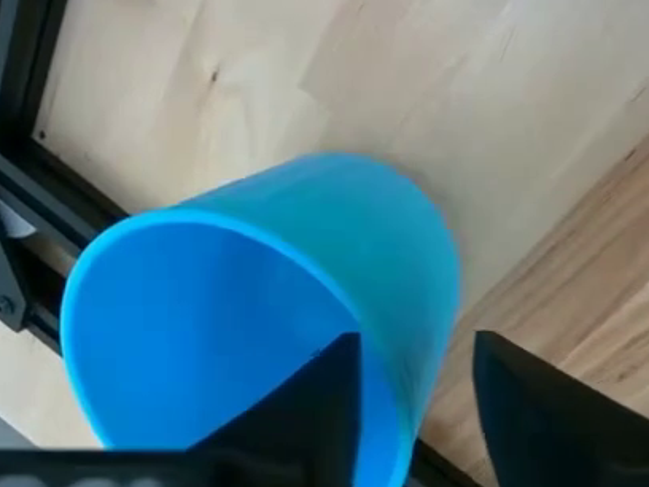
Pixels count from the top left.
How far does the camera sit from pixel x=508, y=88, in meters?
About 0.154 m
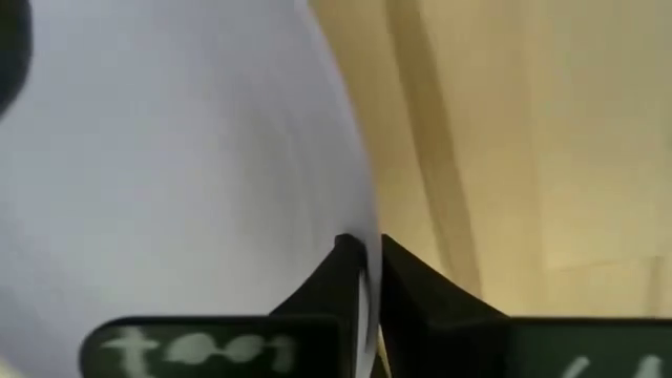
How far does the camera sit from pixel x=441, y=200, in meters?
About 0.149 m
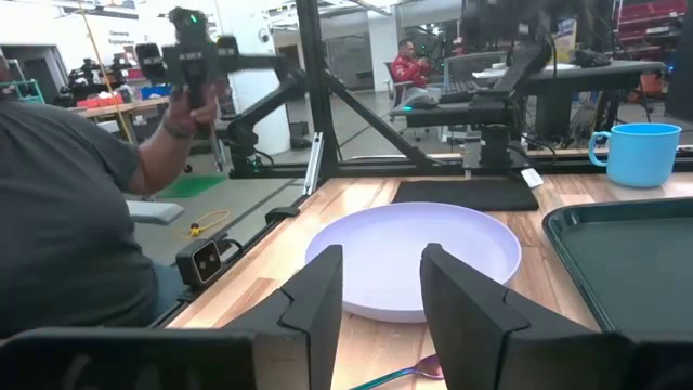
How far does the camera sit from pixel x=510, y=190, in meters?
About 0.608 m
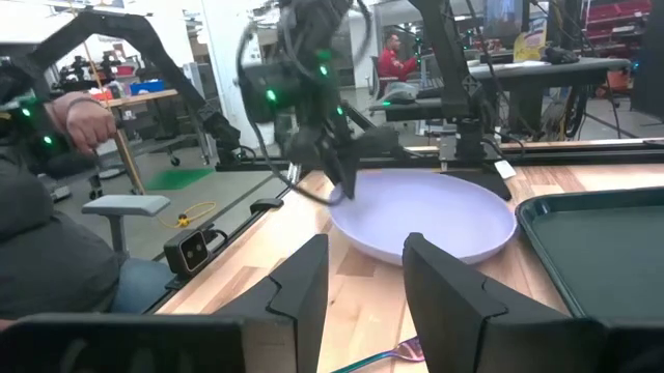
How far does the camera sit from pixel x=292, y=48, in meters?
About 0.420 m
